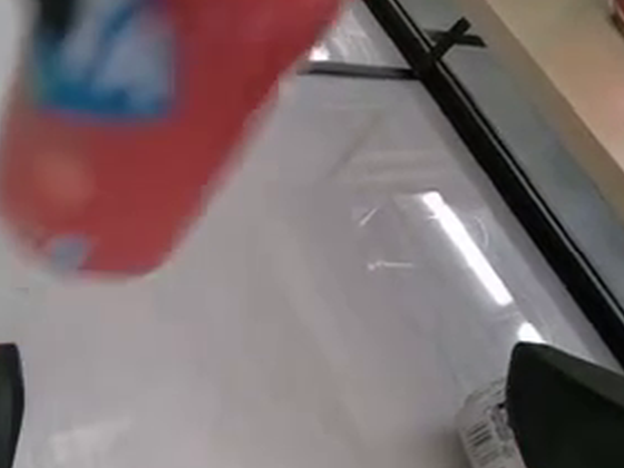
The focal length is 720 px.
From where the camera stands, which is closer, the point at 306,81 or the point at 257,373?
the point at 257,373

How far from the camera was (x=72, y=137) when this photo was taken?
0.547 feet

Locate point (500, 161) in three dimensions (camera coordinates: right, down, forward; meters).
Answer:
(0.135, -0.053, 0.556)

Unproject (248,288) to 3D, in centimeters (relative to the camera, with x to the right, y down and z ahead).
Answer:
(-3.2, 2.6, 34.8)

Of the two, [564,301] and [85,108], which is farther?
[564,301]

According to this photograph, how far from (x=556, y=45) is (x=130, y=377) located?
0.236 m

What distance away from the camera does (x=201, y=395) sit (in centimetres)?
29.6

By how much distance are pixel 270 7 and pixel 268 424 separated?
0.208m

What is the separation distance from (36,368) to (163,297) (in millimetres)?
71

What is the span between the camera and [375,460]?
13.00 inches

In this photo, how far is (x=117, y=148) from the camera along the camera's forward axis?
0.167 metres

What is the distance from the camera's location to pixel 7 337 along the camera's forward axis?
0.853 ft

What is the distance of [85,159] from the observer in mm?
171

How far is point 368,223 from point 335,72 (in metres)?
0.140

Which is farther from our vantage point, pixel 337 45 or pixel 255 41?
pixel 337 45

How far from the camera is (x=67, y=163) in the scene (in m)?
0.173

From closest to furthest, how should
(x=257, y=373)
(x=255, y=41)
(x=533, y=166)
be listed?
(x=255, y=41) < (x=257, y=373) < (x=533, y=166)

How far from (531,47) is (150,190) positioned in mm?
205

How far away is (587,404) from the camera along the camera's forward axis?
9.5cm

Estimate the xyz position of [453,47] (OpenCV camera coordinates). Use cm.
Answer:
(11.2, -15.1, 61.7)

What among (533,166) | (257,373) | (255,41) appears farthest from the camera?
(533,166)

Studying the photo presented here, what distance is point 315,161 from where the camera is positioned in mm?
445

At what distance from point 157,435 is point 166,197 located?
0.129 metres
